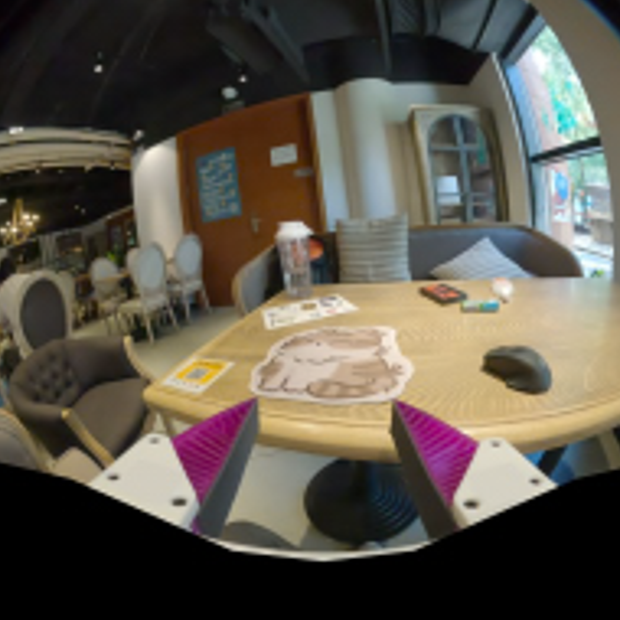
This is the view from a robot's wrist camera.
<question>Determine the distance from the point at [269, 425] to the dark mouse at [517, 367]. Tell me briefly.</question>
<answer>About 326 mm, straight-line.</answer>
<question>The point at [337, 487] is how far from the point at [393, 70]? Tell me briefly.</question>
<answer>About 3488 mm apart.</answer>
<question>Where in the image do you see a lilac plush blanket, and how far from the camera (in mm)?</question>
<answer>I can't find the lilac plush blanket in this picture.</answer>
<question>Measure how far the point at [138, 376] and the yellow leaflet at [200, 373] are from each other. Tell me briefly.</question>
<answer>Best guess: 811 mm.</answer>
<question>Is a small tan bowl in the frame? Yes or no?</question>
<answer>no</answer>
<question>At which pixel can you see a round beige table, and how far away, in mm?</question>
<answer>[448, 396], 315 mm</answer>
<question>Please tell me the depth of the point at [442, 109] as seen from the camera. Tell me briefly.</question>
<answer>Maybe 1910 mm.</answer>
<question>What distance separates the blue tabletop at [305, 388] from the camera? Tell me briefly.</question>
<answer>I can't find the blue tabletop in this picture.</answer>
